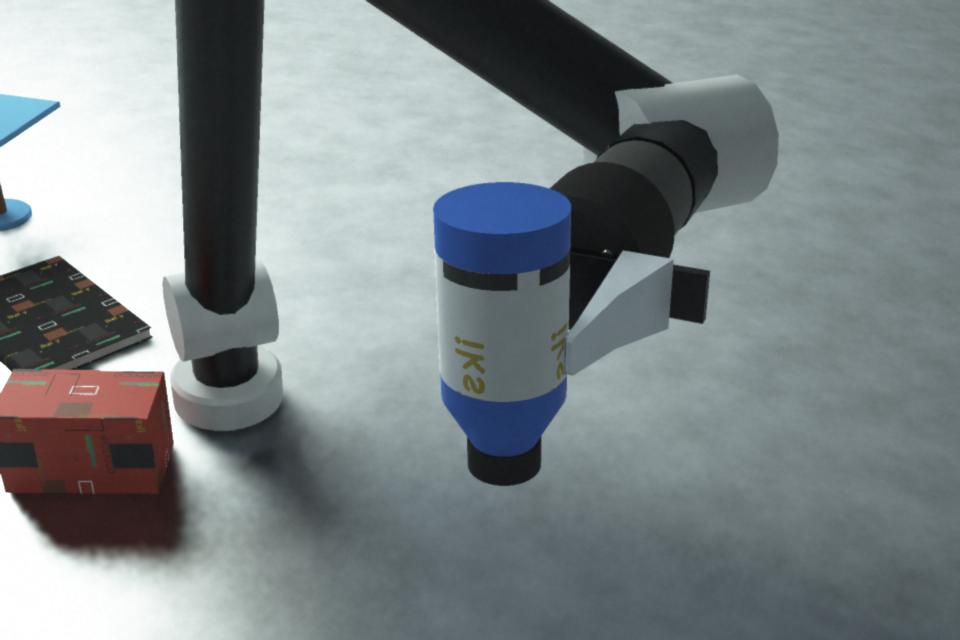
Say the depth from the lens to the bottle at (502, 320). Roughly 14.5 inches.
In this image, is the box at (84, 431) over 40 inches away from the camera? No.
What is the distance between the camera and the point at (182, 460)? Roughly 34.8 inches.
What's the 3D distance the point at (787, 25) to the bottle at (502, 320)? Roughly 73.1 inches.
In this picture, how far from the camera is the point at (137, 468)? Roughly 32.8 inches.
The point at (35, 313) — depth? Roughly 40.7 inches.
